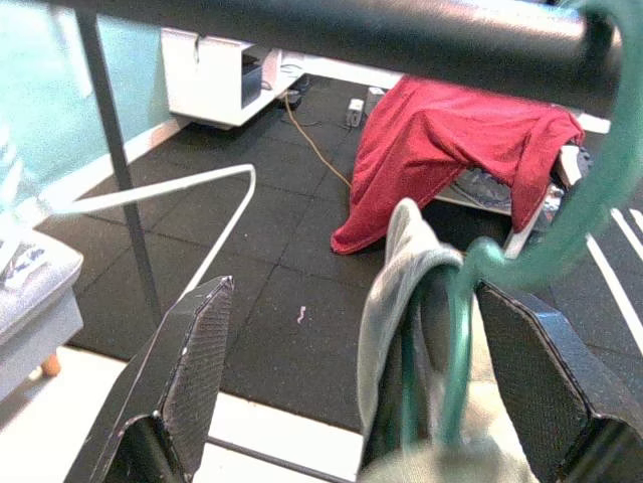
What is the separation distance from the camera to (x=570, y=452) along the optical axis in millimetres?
70

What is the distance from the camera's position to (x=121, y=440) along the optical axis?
0.063m

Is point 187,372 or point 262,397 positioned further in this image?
point 262,397

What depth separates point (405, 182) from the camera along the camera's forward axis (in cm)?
114.7

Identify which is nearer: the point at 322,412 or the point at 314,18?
the point at 314,18

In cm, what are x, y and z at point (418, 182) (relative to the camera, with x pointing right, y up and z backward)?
(27.2, 15.0, -114.2)

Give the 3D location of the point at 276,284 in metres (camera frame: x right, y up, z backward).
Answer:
(-0.127, -0.136, -1.140)

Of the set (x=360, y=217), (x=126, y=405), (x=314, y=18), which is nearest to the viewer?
(x=126, y=405)

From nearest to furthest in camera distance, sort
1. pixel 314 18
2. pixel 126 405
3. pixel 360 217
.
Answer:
pixel 126 405
pixel 314 18
pixel 360 217

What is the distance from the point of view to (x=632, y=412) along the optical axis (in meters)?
0.066

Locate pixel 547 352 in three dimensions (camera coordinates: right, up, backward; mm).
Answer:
(43, -22, -76)

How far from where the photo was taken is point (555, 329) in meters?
0.080

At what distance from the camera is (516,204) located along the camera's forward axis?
44.71 inches

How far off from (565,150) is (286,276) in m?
0.840

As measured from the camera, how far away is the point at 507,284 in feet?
0.297

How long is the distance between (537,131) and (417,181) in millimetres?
350

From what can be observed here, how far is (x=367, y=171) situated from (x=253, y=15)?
124.4 cm

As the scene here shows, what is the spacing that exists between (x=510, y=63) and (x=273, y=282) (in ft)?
3.538

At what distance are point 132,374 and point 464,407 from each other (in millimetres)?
77

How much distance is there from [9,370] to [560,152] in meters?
1.337

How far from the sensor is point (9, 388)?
2.344 feet

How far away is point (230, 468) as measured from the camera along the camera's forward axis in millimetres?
764

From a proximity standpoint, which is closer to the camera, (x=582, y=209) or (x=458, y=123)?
(x=582, y=209)
